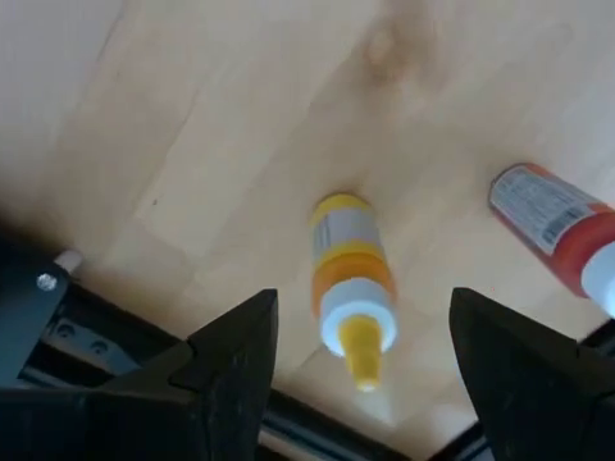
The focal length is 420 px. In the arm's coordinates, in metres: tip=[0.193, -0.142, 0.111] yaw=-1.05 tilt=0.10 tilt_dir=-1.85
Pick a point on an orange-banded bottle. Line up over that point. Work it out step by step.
Orange-banded bottle: at (354, 286)
Where the gripper would land: (317, 177)
Offset right in the image ≈ 0.006 m
Offset up in the image ≈ -0.015 m
Image right, in the arm's axes = (cos(yaw), sin(yaw)) = (cos(-1.05), sin(-1.05)) = (0.498, -0.867)
Image up, in the arm's axes = (-sin(yaw), cos(yaw)) = (0.867, 0.498)
Move = offset right × image right + offset up × image up = 0.006 × (0.498, -0.867) + (-0.015) × (0.867, 0.498) = (-0.010, -0.013) m
Target = tip + move = (0.193, -0.142) + (-0.010, -0.013) = (0.183, -0.155) m
Distance to move = √((-0.010)² + (-0.013)²) = 0.016 m
Lined up already (within 0.02 m)? 0.016 < 0.02, so yes
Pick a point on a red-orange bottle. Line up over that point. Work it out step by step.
Red-orange bottle: at (587, 241)
Where the gripper would land: (317, 177)
Offset right in the image ≈ 0.094 m
Offset up in the image ≈ -0.003 m
Image right, in the arm's axes = (cos(yaw), sin(yaw)) = (cos(-1.05), sin(-1.05)) = (0.498, -0.867)
Image up, in the arm's axes = (-sin(yaw), cos(yaw)) = (0.867, 0.498)
Move = offset right × image right + offset up × image up = 0.094 × (0.498, -0.867) + (-0.003) × (0.867, 0.498) = (0.044, -0.083) m
Target = tip + move = (0.193, -0.142) + (0.044, -0.083) = (0.237, -0.225) m
Distance to move = √(0.044² + (-0.083)²) = 0.094 m
Lined up already (within 0.02 m)? 0.094 ≥ 0.02, so no
